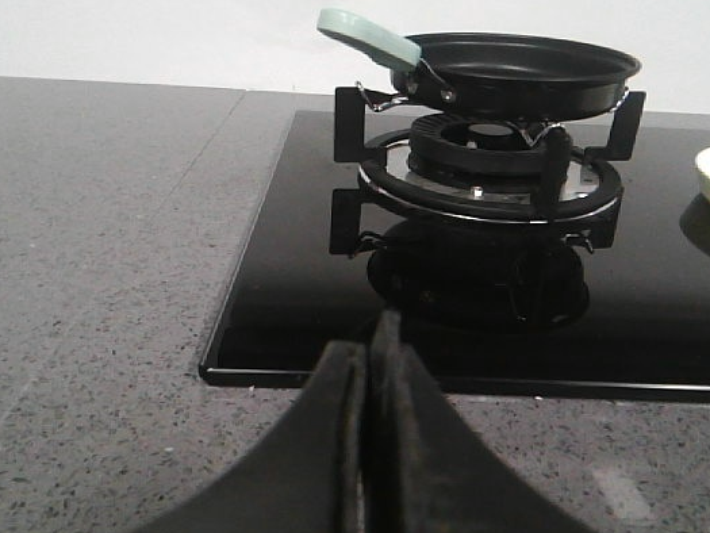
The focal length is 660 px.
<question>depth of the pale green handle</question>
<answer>About 12.5 inches.</answer>
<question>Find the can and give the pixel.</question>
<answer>No can in view.</answer>
